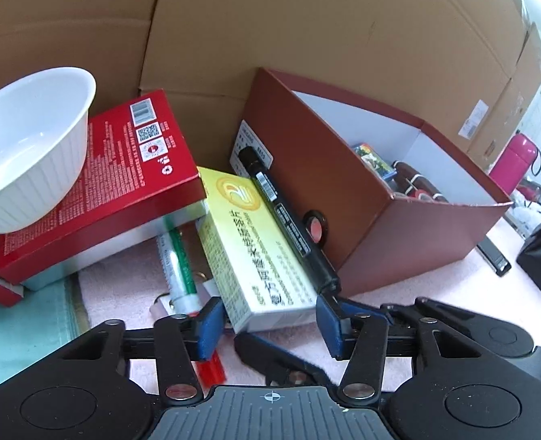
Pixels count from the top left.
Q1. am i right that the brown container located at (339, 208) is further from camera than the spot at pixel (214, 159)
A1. Nope

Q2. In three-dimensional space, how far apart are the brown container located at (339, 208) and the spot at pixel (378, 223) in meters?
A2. Best guess: 0.030 meters.

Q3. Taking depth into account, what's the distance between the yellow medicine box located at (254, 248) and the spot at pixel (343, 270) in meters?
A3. Close to 0.057 meters.

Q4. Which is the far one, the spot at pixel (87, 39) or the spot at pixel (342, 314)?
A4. The spot at pixel (87, 39) is farther.

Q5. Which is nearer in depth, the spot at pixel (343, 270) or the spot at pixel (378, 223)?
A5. The spot at pixel (378, 223), I think.

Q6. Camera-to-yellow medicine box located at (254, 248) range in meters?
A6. It's about 0.175 meters away.

